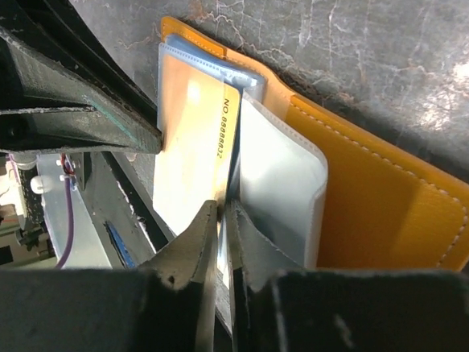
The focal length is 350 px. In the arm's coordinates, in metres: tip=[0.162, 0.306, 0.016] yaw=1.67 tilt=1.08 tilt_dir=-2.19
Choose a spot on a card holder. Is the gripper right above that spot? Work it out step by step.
Card holder: pixel (410, 219)
Spot straight below the gripper: (237, 202)
Error right in the picture ≈ 0.076 m
Error up in the picture ≈ 0.021 m (measured parallel to the ground, though from here the point appears below the landing spot)
Picture right, in the arm's axes = (cos(yaw), sin(yaw)) = (cos(1.67), sin(1.67)) = (-0.099, 0.995)
Picture up, in the arm's axes = (-sin(yaw), cos(yaw)) = (-0.995, -0.099)
Move = error right × picture right + error up × picture up = 0.076 × (-0.099, 0.995) + 0.021 × (-0.995, -0.099) = (-0.028, 0.074) m
Goal = tip + move = (0.162, 0.306) + (-0.028, 0.074) = (0.134, 0.380) m
Length of the move = √((-0.028)² + 0.074²) = 0.079 m
Lined up (within 0.02 m)? 0.079 ≥ 0.02, so no
